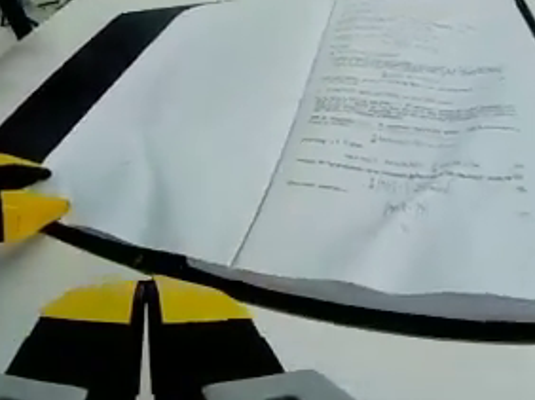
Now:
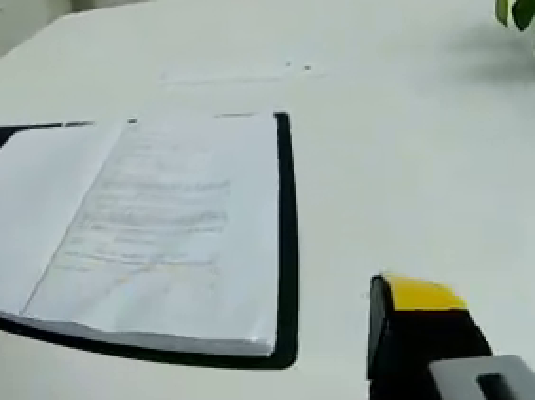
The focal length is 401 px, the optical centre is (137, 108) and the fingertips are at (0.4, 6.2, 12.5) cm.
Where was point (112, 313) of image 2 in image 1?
[396, 262]
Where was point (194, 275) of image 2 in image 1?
[498, 197]
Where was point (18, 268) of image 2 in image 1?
[217, 187]
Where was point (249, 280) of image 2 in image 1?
out of view
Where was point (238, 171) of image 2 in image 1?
[503, 55]
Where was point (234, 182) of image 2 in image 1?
[506, 68]
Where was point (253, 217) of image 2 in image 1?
out of view
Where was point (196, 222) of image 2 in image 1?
[477, 118]
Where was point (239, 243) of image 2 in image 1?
out of view
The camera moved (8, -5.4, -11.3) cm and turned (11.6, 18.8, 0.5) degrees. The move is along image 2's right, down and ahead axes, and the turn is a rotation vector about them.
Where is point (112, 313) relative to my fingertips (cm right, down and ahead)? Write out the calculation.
In image 1: (396, 262)
Lens distortion: too large to triangulate
Depth by eye ≈ 25.7 cm
Right of the camera ≈ -1.8 cm
Down from the camera ≈ 14.5 cm
From the fingertips = (right, down, depth) - fingertips = (-1.8, 14.5, 25.7) - (0.4, 6.2, 12.5) = (-2.2, 8.3, 13.2) cm
Between the fingers? no
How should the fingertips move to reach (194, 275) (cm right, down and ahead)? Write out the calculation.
In image 1: (498, 197)
Lens distortion: too large to triangulate
Depth by eye ≈ 27.3 cm
Right of the camera ≈ 4.1 cm
Down from the camera ≈ 12.2 cm
From the fingertips = (right, down, depth) - fingertips = (4.1, 12.2, 27.3) - (0.4, 6.2, 12.5) = (3.7, 6.0, 14.8) cm
Between the fingers? no
